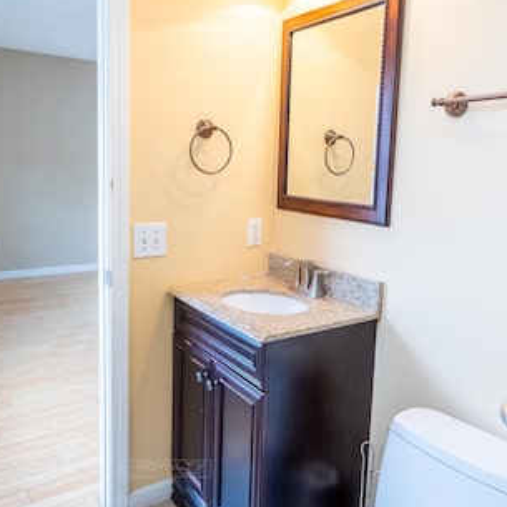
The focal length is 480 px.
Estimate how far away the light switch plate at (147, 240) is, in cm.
182.1
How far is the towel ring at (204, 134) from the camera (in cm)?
188.7
